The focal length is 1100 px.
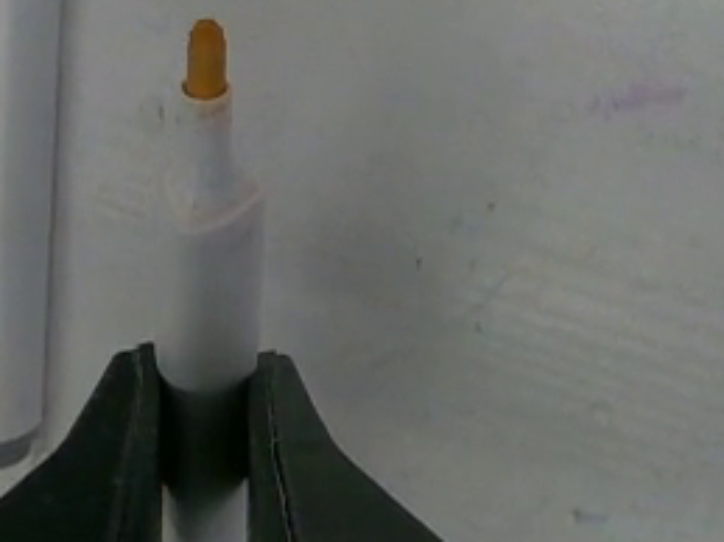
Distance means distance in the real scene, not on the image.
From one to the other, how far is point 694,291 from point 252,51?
0.079m

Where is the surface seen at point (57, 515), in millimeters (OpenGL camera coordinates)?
(-26, -21, -93)

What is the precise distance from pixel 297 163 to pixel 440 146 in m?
0.022

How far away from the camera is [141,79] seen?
0.170 meters

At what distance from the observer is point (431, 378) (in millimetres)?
188

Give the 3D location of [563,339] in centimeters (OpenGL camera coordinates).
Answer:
(3.2, -1.1, -18.5)

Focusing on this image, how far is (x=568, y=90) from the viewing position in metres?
0.171

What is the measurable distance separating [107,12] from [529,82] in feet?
0.216

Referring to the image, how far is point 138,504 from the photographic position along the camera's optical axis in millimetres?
100

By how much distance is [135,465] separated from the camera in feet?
0.352

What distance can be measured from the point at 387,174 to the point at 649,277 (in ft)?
0.146

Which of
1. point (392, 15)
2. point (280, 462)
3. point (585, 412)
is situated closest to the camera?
point (280, 462)

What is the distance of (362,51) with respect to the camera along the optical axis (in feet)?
0.552

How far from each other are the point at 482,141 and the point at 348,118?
0.021m

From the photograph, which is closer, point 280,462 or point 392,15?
point 280,462

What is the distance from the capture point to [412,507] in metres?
0.196

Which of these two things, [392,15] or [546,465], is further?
[546,465]

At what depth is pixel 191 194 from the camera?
134mm

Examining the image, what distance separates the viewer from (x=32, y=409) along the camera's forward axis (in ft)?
0.612

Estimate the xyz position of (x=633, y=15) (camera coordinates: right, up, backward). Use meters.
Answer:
(0.040, 0.038, -0.167)

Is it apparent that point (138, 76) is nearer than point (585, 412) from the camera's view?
Yes

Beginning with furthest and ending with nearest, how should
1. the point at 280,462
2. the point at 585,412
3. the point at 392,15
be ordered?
the point at 585,412 → the point at 392,15 → the point at 280,462

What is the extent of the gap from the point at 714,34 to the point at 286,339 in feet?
0.267
